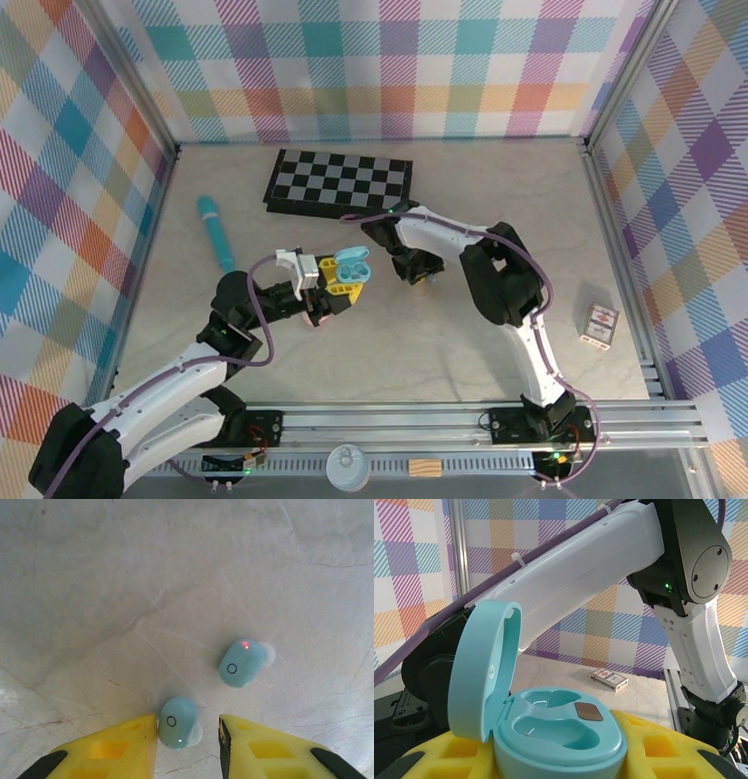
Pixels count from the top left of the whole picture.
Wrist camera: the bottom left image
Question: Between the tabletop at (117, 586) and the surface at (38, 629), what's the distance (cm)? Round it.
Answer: Close to 3cm.

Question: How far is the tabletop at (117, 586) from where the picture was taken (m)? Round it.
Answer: Around 0.07m.

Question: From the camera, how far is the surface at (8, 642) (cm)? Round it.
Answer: The camera is 7cm from the surface at (8, 642).

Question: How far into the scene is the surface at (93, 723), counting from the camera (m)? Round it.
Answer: 0.09m, roughly.

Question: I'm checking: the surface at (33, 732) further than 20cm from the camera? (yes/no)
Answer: no

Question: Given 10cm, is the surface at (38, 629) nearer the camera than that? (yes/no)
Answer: yes

